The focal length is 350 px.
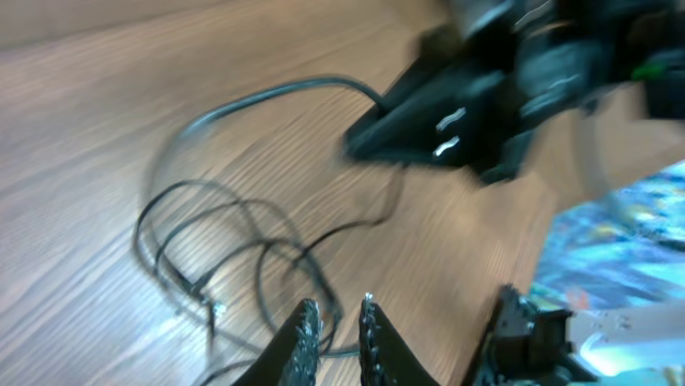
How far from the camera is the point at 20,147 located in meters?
0.383

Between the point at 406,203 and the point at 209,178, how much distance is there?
1.121 feet

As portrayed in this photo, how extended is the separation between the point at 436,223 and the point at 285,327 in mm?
606

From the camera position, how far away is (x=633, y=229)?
0.872 meters

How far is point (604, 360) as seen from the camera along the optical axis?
0.399 meters

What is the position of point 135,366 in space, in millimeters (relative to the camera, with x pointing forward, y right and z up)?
(350, -212, -176)

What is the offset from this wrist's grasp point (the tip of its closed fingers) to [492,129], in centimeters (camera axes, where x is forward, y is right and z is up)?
(11.2, 9.0, 7.2)

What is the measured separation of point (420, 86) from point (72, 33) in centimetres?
51.0

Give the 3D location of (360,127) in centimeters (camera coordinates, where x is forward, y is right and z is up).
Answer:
(21.4, 1.0, 4.1)

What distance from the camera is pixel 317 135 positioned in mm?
602

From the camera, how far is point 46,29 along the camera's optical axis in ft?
1.438

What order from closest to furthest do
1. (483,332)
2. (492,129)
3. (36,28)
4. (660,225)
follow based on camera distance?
(492,129)
(36,28)
(483,332)
(660,225)

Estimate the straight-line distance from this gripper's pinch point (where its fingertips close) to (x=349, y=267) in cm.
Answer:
43.3

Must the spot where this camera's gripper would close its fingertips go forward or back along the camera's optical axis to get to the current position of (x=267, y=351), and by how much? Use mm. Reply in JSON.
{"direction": "back", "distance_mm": 30}

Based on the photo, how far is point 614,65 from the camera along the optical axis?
226mm

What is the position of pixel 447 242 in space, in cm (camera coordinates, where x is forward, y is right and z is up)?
(64.6, 19.4, -9.2)

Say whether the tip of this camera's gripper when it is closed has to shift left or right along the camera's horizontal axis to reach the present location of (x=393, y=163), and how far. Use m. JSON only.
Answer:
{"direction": "right", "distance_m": 0.033}

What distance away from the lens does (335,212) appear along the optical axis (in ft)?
1.810

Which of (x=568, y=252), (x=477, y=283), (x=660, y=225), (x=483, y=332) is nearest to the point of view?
(x=483, y=332)

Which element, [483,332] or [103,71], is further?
[483,332]

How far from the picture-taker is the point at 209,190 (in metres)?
0.467

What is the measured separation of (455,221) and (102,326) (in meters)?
0.576

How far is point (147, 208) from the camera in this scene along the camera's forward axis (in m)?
0.419

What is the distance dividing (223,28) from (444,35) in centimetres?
49.9

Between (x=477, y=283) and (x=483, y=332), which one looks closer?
(x=483, y=332)

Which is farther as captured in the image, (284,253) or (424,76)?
(284,253)

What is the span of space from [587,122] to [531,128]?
0.761 m
